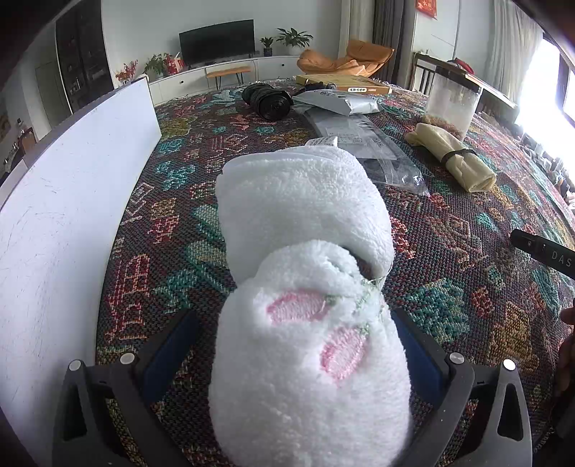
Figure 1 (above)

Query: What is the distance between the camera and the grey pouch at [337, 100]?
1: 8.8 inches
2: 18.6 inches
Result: 1
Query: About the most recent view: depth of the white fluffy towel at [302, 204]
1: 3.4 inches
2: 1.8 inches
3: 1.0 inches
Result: 1
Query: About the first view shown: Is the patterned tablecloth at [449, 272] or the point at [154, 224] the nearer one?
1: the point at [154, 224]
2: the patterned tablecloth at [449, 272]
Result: 2
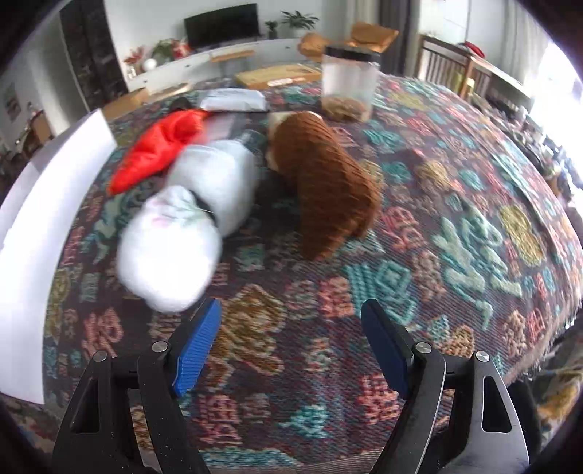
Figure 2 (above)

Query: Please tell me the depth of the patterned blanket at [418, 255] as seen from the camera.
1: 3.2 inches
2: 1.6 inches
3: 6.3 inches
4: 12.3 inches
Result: 3
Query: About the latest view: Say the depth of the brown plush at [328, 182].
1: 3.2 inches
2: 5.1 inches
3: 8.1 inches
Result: 2
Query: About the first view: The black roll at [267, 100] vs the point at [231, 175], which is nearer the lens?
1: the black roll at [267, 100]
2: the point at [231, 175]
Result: 2
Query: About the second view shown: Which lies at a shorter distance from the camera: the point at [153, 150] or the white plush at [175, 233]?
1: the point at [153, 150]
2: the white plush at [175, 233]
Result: 2
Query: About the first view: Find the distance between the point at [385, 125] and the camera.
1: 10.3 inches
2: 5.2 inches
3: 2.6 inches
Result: 1
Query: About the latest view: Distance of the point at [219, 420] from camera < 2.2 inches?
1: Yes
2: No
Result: 2
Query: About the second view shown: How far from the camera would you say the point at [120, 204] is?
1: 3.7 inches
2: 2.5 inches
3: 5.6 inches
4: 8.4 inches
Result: 4
